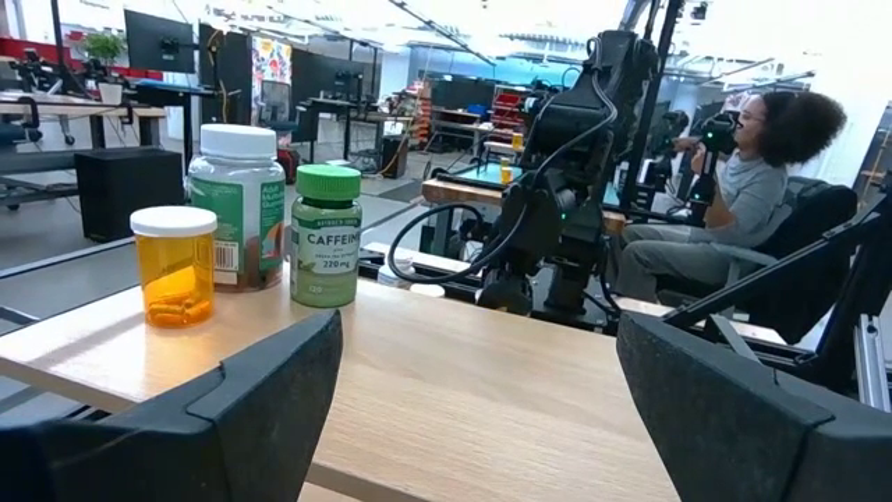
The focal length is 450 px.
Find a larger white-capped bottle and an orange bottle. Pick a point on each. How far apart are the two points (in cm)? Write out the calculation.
Larger white-capped bottle: pixel (236, 205), depth ≈ 30.4 cm
Orange bottle: pixel (174, 265), depth ≈ 26.7 cm
Difference in the image plane ≈ 4.4 cm
Depth difference = 30.4 − 26.7 = 3.7 cm
Total distance = √(difference in the image plane² + depth difference²) = √(4.4² + 3.7²) = 5.7 cm
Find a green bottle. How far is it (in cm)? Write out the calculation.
Position in the image: (326, 234)
Edge pixels: (292, 235), (359, 237)
Size in pixels = √((359 − 292)² + (237 − 235)²) = 67 px
Real size ≈ 4.6 cm
Depth = focal length × real size / size in pixels = 450 × 4.6 / 67 = 30.9 cm
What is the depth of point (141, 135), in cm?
342.2
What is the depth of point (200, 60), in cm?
354.1
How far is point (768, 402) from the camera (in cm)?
6.4
